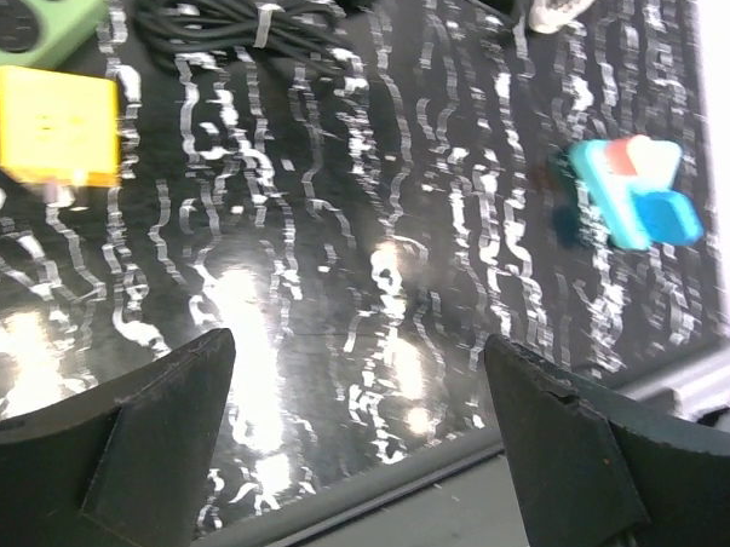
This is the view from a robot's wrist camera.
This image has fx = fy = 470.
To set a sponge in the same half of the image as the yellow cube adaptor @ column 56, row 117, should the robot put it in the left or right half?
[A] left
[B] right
[A] left
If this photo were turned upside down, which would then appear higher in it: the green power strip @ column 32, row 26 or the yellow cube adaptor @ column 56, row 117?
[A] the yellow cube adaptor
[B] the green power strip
[A] the yellow cube adaptor
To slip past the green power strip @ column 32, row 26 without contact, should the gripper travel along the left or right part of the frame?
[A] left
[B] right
[B] right
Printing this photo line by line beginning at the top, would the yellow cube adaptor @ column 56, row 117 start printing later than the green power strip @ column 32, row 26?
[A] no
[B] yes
[B] yes
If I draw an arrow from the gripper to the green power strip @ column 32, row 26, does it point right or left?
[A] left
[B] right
[A] left
